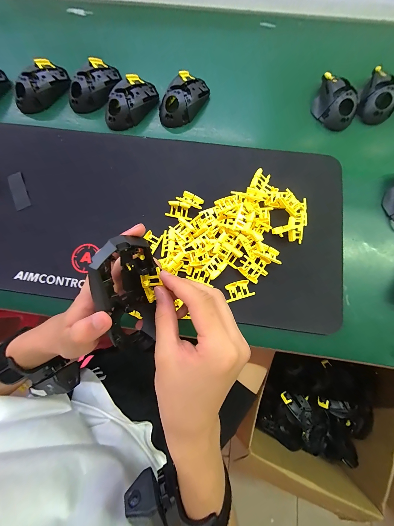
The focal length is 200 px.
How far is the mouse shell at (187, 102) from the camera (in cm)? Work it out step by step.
Edges: (199, 78), (163, 126)
True size ≈ 11.5 cm
Apparent size = √((199 − 163)² + (126 − 78)²) = 60 px
Depth = focal length × true size ÷ apparent size = 200 × 11.5 ÷ 60 = 38.3 cm
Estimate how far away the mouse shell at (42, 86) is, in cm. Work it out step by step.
Edges: (63, 68), (20, 111)
True size ≈ 11.8 cm
Apparent size = √((63 − 20)² + (111 − 68)²) = 61 px
Depth = focal length × true size ÷ apparent size = 200 × 11.8 ÷ 61 = 38.7 cm
